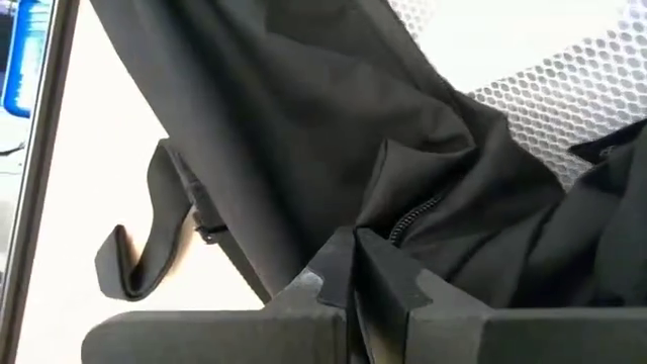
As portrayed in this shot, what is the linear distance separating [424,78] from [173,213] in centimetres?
20.4

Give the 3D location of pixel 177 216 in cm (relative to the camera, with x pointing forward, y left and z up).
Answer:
(24.9, 11.4, -2.4)

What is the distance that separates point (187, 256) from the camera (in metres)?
0.26

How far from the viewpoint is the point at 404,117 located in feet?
0.50

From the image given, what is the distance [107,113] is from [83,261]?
0.16m

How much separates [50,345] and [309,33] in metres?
0.44

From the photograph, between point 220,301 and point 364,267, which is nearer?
point 364,267

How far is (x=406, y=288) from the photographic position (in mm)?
65

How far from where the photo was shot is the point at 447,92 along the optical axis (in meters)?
0.15

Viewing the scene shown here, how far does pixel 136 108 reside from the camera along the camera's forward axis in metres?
0.31

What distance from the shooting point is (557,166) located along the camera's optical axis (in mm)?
134

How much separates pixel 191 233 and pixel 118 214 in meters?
0.12

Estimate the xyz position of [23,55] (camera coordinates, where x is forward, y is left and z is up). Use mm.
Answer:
(1199, 1119, 481)

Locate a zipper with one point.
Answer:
(411,214)

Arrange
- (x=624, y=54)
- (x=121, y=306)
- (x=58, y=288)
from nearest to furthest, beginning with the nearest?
1. (x=624, y=54)
2. (x=121, y=306)
3. (x=58, y=288)

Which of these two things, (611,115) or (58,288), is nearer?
(611,115)

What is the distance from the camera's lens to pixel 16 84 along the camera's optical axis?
47.66 inches

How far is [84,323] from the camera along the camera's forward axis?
0.33 m
